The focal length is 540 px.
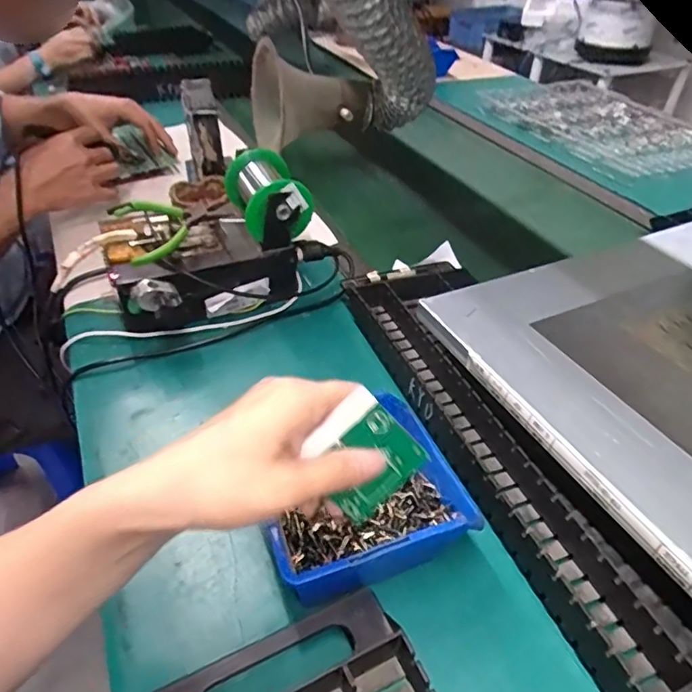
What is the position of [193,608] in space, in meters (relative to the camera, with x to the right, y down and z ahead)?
(-0.097, 0.167, 0.345)

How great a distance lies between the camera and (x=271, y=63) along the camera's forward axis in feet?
2.921

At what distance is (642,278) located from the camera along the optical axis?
550mm

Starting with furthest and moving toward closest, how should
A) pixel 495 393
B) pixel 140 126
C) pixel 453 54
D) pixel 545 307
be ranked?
pixel 453 54
pixel 140 126
pixel 545 307
pixel 495 393

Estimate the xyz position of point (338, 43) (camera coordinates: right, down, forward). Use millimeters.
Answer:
(-21, -913, 1637)

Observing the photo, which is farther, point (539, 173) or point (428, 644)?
point (539, 173)

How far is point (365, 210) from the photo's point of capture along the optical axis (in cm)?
81.9

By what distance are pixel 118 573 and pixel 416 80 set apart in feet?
2.411

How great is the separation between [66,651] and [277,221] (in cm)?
87.4

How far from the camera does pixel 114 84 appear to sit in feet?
4.640

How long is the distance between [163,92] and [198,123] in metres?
0.492

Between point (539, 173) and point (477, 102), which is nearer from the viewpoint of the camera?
point (539, 173)

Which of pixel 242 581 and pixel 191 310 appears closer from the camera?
pixel 242 581

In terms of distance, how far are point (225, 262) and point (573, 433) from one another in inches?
14.02

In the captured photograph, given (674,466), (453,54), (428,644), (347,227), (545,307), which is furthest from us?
(453,54)

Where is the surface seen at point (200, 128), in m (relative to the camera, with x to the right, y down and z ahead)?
(-0.199, -0.298, 0.742)

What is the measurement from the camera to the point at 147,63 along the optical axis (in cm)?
139.2

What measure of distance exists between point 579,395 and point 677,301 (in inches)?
7.46

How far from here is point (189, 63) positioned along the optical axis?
1335mm

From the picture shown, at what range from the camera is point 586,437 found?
389 millimetres

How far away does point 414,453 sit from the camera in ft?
0.923

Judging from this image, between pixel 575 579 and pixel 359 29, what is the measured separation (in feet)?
2.038

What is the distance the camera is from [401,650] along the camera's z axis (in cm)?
31.8
